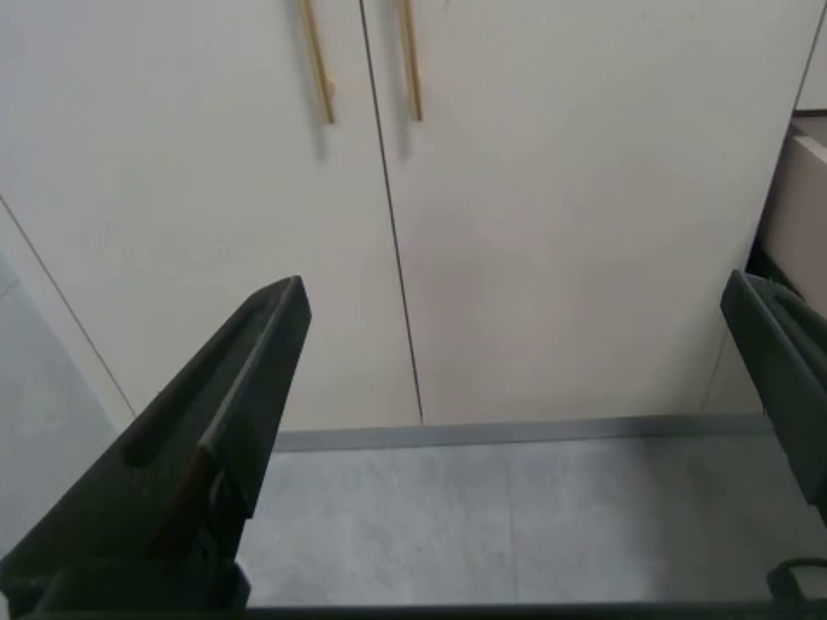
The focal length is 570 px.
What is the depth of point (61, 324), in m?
0.696
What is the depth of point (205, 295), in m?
0.675
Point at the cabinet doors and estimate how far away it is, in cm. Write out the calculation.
Pixel: (497, 205)
Edge pixels: (395, 211), (758, 211)
Span in the image = 758 - 395 = 363 px
Real span: about 40.4 cm
Distance from the camera = focal length * real span / span in the image = 570 * 40.4 / 363 = 63.4 cm
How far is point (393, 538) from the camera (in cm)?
81.5
